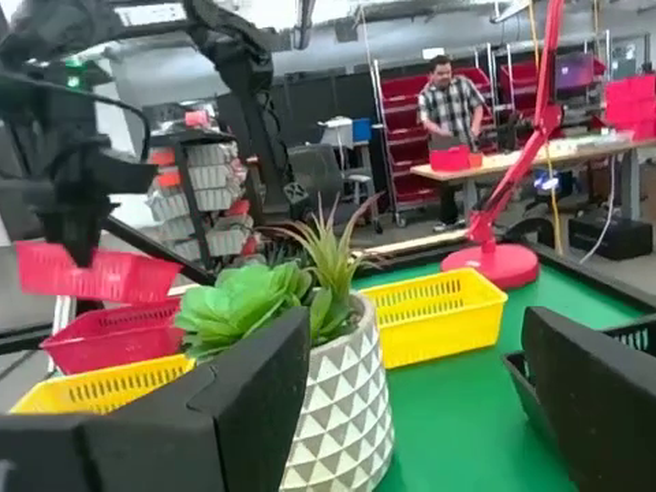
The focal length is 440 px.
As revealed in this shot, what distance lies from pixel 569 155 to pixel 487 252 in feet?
8.275

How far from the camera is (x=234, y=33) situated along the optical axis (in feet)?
2.032

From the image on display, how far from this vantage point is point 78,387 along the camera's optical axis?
0.478 meters

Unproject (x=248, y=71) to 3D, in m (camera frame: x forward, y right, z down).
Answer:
(0.647, -0.113, -0.251)

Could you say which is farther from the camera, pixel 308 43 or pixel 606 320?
pixel 308 43

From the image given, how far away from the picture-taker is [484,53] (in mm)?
4824

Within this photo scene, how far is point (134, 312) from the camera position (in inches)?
26.80

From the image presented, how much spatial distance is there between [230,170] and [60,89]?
2.700 meters

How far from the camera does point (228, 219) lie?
10.510ft

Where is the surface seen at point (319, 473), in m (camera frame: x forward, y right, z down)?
(0.291, -0.005, 0.151)

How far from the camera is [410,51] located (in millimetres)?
4798

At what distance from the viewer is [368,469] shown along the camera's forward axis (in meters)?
0.308

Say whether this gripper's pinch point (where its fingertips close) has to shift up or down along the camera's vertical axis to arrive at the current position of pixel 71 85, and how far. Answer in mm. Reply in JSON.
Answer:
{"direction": "up", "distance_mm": 183}

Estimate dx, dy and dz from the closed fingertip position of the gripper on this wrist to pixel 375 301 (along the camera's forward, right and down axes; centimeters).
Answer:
(45.0, 4.0, 5.1)

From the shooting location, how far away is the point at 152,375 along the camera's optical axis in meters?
0.484

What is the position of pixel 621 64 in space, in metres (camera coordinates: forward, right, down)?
(4.475, 3.208, -1.987)

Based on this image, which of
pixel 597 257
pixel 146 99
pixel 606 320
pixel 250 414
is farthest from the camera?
pixel 146 99

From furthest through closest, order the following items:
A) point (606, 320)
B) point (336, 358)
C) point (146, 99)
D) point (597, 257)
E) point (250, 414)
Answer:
point (146, 99) > point (597, 257) > point (606, 320) > point (336, 358) > point (250, 414)

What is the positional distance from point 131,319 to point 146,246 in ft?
0.444

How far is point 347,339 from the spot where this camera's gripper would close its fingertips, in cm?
18.2

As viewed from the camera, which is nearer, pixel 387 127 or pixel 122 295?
pixel 122 295

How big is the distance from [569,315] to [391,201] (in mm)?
4356

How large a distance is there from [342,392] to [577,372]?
22.4 cm

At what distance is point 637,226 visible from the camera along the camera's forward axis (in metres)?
2.958

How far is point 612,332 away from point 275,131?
1.758 feet

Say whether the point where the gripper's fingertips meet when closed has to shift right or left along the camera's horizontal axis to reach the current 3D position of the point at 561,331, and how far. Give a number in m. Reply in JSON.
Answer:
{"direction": "right", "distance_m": 0.024}

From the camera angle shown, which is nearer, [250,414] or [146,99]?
[250,414]
